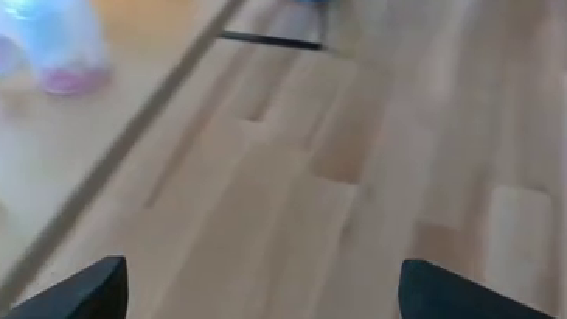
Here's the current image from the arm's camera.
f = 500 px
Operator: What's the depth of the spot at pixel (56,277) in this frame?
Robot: 12.4 inches.
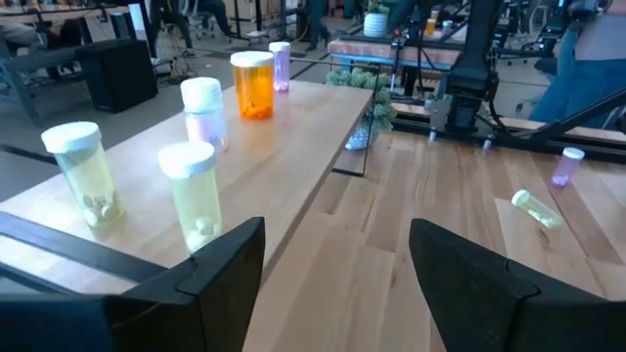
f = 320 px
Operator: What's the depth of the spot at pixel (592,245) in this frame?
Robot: 16.0 inches.
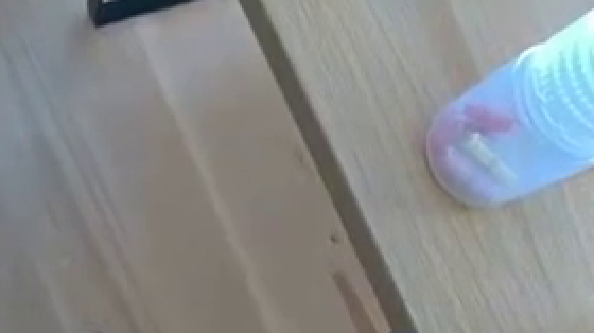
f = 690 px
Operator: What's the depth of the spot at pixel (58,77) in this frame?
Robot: 13.0 inches.
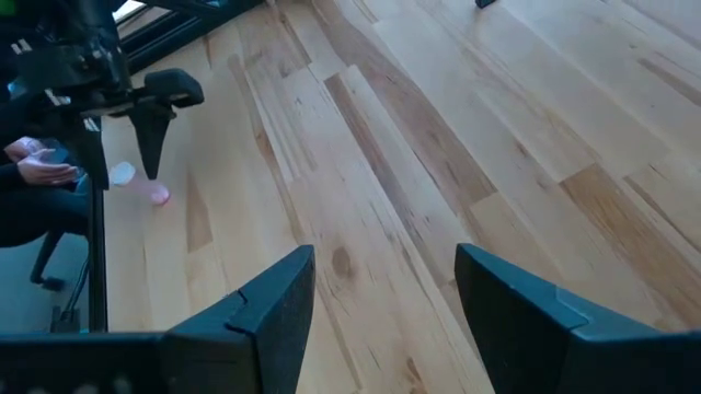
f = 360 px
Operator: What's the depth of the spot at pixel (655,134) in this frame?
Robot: 11.8 inches.
